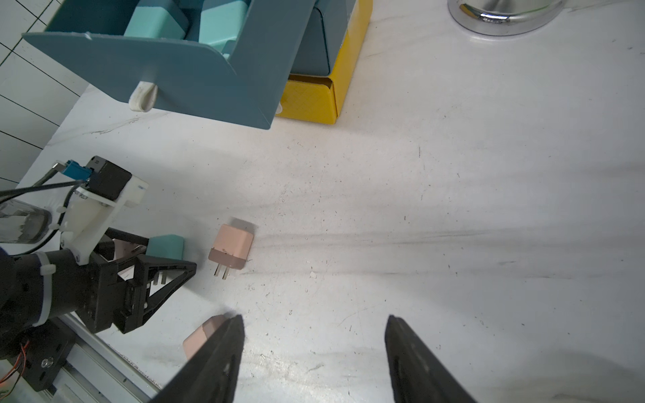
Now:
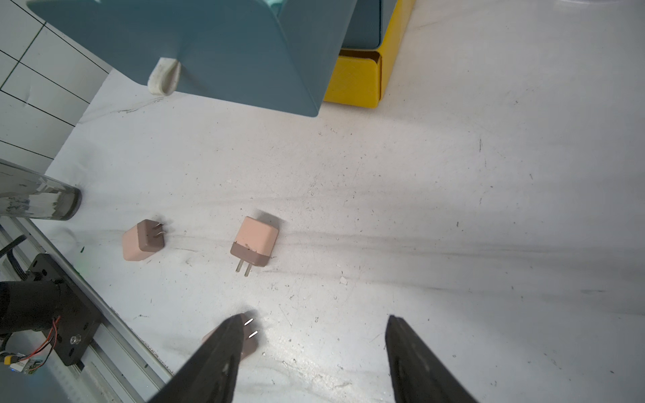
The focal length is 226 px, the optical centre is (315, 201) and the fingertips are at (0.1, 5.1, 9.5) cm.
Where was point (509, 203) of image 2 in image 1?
[443, 197]
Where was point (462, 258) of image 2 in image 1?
[409, 246]
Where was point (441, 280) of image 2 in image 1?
[394, 266]
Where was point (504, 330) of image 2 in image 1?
[444, 301]
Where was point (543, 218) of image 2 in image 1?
[469, 208]
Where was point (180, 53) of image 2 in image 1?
[156, 79]
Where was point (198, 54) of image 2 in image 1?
[171, 80]
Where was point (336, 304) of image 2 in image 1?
[307, 296]
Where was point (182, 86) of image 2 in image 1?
[158, 104]
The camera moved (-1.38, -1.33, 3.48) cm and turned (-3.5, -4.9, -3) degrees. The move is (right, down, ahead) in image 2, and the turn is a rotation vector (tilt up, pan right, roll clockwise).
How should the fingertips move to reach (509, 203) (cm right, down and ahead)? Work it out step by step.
In image 1: (443, 197)
Lens distortion: small
Without the rotation = (443, 197) rotated by (3.5, 4.9, 3) degrees = (471, 190)
Disparity in x = 471 - 509 = -38 px
Pixels from centre = 471 - 315 = 156 px
Depth = (focal length · move right - pixels from centre · move ahead) / disparity = (226 · (-1.38) - 156 · 3.48) / (-38) = (-311.88 - 542.88) / (-38) = -854.76 / (-38) = 22.5 cm
Right of the camera = (x - centre x) · depth / focal length = (509 - 315) · 22.5 / 226 = 19.3 cm
Down from the camera = (y - centre y) · depth / focal length = (203 - 201) · 22.5 / 226 = 0.2 cm
From the fingertips = (right, down, depth) - fingertips = (19.3, 0.2, 22.5) - (0.1, 5.1, 9.5) = (19.2, -4.9, 13.0) cm
Between the fingers? no
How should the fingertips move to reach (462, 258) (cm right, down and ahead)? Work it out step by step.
In image 1: (409, 246)
Lens distortion: small
Without the rotation = (409, 246) rotated by (3.5, 4.9, 3) degrees = (429, 239)
Disparity in x = 429 - 462 = -33 px
Pixels from centre = 429 - 315 = 114 px
Depth = (focal length · move right - pixels from centre · move ahead) / disparity = (226 · (-1.38) - 114 · 3.48) / (-33) = (-311.88 - 396.72) / (-33) = -708.6 / (-33) = 21.5 cm
Right of the camera ≈ 14.0 cm
Down from the camera ≈ 5.1 cm
From the fingertips = (right, down, depth) - fingertips = (14.0, 5.1, 21.5) - (0.1, 5.1, 9.5) = (13.9, 0.0, 12.0) cm
Between the fingers? no
